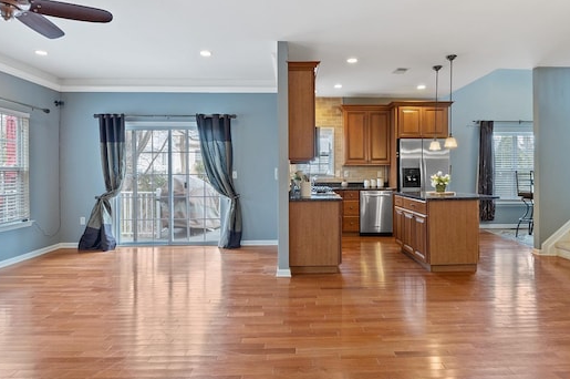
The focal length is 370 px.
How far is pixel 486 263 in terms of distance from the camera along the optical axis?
4737 mm

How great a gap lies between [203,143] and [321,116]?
258cm

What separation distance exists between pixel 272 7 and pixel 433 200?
8.90ft

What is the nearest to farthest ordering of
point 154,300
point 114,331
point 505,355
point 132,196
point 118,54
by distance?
point 505,355 → point 114,331 → point 154,300 → point 118,54 → point 132,196

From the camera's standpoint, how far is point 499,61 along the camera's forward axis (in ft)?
15.9

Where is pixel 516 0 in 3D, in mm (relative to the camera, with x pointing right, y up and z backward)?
(2012, 1640, -3101)

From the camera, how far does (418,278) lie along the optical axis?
4.11m

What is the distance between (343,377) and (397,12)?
3.07 m

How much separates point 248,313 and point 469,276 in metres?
2.57

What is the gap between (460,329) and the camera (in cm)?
278

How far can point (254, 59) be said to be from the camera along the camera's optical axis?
16.0ft

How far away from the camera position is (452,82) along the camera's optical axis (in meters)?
6.01

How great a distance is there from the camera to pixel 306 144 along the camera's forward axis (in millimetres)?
4406

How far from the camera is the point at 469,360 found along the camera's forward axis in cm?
232

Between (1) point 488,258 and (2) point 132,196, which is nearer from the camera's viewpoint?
(1) point 488,258

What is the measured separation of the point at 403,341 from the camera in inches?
103

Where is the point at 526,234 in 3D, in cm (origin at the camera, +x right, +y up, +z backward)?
(457, -85, -686)

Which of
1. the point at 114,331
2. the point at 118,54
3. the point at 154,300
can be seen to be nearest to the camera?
the point at 114,331

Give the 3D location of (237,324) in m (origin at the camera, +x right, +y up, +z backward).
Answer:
(-0.37, -1.05, -3.00)

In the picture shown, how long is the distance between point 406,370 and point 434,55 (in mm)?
3911

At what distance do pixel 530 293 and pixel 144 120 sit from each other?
18.7 ft

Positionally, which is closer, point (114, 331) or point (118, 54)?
point (114, 331)

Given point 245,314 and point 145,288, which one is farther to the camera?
point 145,288
